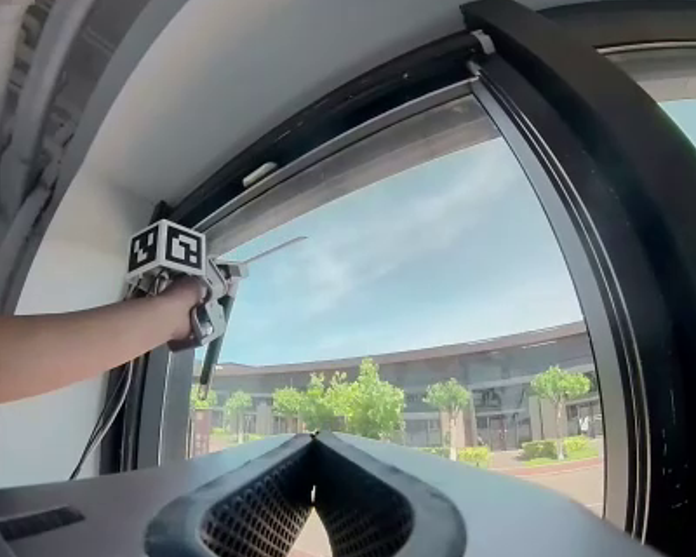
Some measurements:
Operator: Pixel (486, 235) — depth?
A: 33 cm
B: 58 cm
Robot: A
Operator: depth check: pixel (559, 286) beyond pixel (194, 127)?
A: Yes
B: No
Robot: B
Operator: If I'm looking through this camera, how far away is pixel (378, 342)?
A: 36 cm
B: 21 cm
C: 61 cm
Robot: A
Operator: Any idea how far pixel (194, 127) is from pixel (559, 286)?
A: 71 cm
B: 42 cm
C: 121 cm
D: 205 cm
Robot: A
Operator: Is pixel (531, 143) farther from the camera than pixel (282, 86), or is it the other way around?
A: pixel (282, 86)
B: pixel (531, 143)
Robot: A
Operator: Could you estimate how far pixel (434, 206) is from the camera?
A: 137 cm
B: 59 cm
C: 90 cm
D: 39 cm
Robot: D
Operator: Could you tell me how far apart pixel (531, 143) and pixel (434, 206) really are?
A: 16 cm
B: 4 cm
C: 34 cm
D: 8 cm
Robot: A
